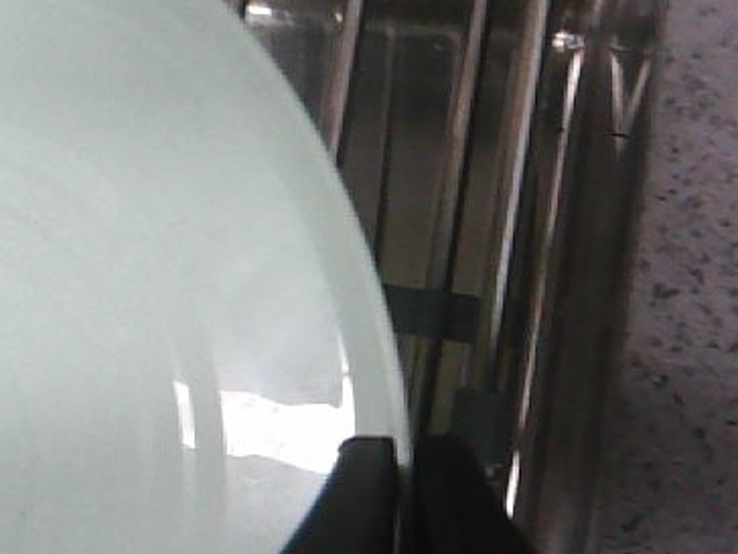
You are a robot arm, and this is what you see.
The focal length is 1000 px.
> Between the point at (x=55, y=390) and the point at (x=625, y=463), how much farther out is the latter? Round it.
3 centimetres
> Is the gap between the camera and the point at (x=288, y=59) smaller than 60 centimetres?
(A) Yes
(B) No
(A) Yes
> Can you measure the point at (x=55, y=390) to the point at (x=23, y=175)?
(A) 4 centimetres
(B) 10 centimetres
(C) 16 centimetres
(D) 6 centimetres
(A) 4 centimetres
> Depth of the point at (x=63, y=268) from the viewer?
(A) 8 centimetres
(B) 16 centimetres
(B) 16 centimetres
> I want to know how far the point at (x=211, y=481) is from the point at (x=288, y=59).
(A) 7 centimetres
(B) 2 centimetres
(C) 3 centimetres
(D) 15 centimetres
(D) 15 centimetres
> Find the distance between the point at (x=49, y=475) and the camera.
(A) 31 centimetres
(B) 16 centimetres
(B) 16 centimetres
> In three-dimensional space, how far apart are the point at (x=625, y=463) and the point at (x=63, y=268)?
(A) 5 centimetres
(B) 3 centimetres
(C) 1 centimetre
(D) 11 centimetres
(D) 11 centimetres
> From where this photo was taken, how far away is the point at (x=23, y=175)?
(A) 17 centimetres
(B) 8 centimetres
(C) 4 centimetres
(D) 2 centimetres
(A) 17 centimetres
